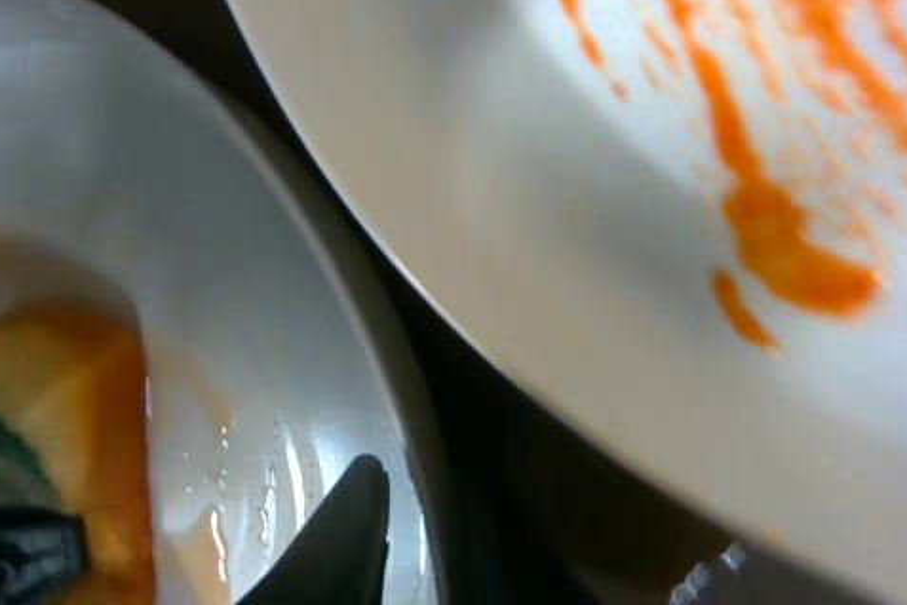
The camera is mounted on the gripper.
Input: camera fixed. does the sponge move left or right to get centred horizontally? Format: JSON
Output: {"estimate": "right"}
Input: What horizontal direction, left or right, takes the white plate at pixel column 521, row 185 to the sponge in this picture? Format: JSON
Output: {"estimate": "left"}
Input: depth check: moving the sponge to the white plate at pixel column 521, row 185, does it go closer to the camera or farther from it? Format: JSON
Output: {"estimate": "closer"}
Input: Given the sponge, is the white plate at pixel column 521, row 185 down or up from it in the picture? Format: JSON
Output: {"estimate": "up"}
